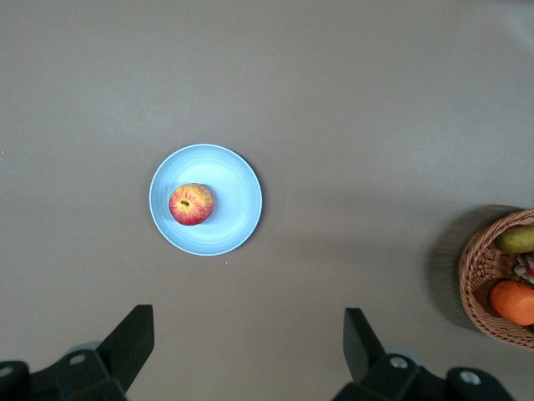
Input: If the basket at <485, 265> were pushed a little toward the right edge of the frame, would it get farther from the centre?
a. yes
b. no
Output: a
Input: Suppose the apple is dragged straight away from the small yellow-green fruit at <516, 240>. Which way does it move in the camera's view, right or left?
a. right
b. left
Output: b
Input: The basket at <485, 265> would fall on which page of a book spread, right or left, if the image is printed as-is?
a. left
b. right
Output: b
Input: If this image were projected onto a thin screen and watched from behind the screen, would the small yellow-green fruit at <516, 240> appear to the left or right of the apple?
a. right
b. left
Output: b
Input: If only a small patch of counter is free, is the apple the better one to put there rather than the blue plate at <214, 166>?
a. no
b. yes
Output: b
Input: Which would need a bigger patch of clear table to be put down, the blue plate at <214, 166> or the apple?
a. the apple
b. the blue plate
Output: b
